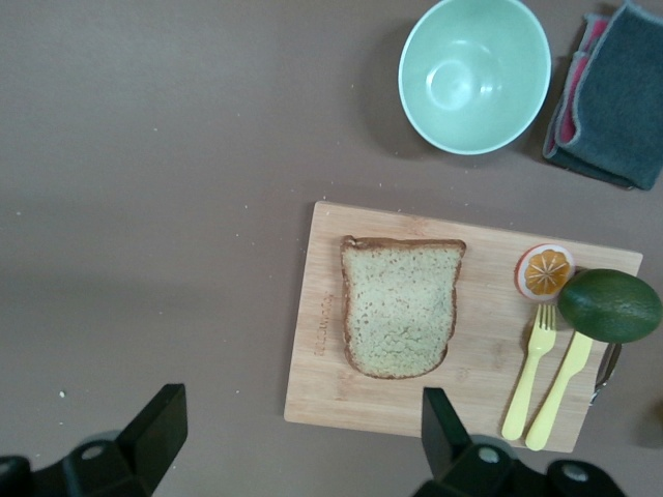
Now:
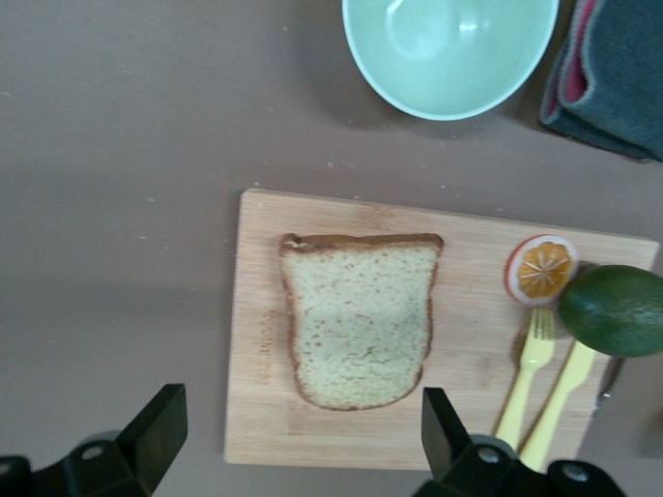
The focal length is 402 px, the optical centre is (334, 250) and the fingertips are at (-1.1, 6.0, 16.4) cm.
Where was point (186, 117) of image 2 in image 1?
[277, 148]
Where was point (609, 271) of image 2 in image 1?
[597, 273]
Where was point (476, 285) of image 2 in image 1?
[491, 282]
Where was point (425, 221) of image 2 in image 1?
[451, 229]
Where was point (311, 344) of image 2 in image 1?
[360, 322]
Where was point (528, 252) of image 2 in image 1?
[534, 257]
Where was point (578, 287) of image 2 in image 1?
[572, 284]
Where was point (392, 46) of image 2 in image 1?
[430, 99]
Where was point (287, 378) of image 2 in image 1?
[338, 351]
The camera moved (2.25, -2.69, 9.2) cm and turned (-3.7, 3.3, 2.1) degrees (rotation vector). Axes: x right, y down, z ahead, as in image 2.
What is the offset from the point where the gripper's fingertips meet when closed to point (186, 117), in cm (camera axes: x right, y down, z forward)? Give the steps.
Match in image 1: (277, 148)
Lens distortion: small
Corrected for the turn = (277, 148) rotated by (3.7, -3.3, -2.1) degrees = (248, 121)
Shift in x = 248 − 186 = 62 px
Pixels from centre = 248 − 334 = -86 px
Depth = (focal length × move right − pixels from centre × move ahead) / shift = (402 × 2.25 − (-86) × 9.2) / 62 = (904.5 − (-791.2)) / 62 = 1695.7 / 62 = 27.4 cm
Right of the camera = (x − centre x) × depth / focal length = (186 − 334) × 27.4 / 402 = -10.1 cm
Down from the camera = (y − centre y) × depth / focal length = (117 − 250) × 27.4 / 402 = -9.1 cm
From the fingertips = (right, down, depth) − fingertips = (-10.1, -9.1, 27.4) − (-1.1, 6.0, 16.4) = (-9.0, -15.1, 11.0) cm
If I closed now, would that point be between the fingertips? no
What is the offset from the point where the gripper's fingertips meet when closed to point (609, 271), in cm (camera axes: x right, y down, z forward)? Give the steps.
Match in image 1: (597, 273)
Lens distortion: small
Corrected for the turn = (597, 273) rotated by (3.7, -3.3, -2.1) degrees = (565, 238)
Shift in x = 565 − 609 = -44 px
Pixels from centre = 565 − 334 = 231 px
Depth = (focal length × move right − pixels from centre × move ahead) / shift = (402 × 2.25 − 231 × 9.2) / (-44) = (904.5 − 2125.2) / (-44) = -1220.7 / (-44) = 27.7 cm
Right of the camera ≈ 19.2 cm
Down from the camera ≈ 1.5 cm
From the fingertips = (right, down, depth) − fingertips = (19.2, 1.5, 27.7) − (-1.1, 6.0, 16.4) = (20.3, -4.5, 11.3) cm
If I closed now, would that point be between the fingertips? no
